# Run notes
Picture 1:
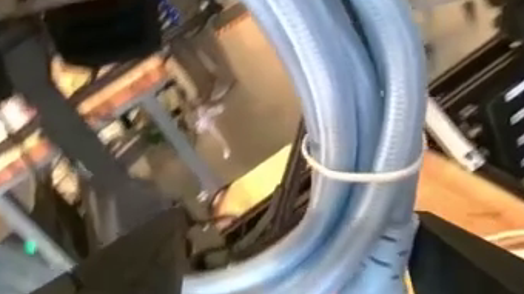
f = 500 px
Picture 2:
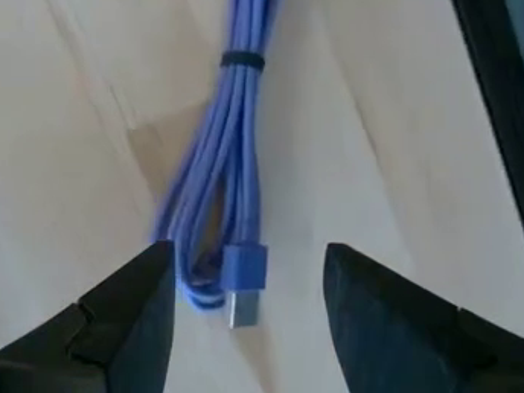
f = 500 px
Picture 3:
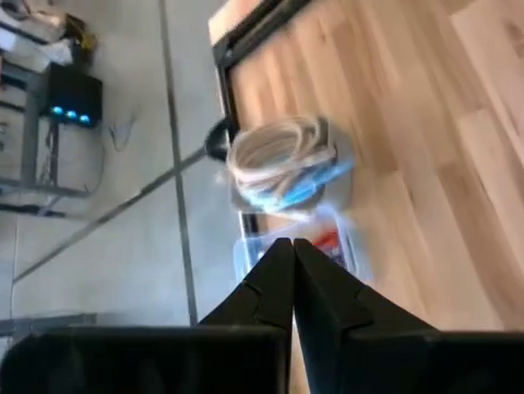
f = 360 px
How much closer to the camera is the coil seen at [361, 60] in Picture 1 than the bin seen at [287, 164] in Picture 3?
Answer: 37.4cm
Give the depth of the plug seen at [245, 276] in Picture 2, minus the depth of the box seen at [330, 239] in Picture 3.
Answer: -37.8cm
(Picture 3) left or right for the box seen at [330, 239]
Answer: right
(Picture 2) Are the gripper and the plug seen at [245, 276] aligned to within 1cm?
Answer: no
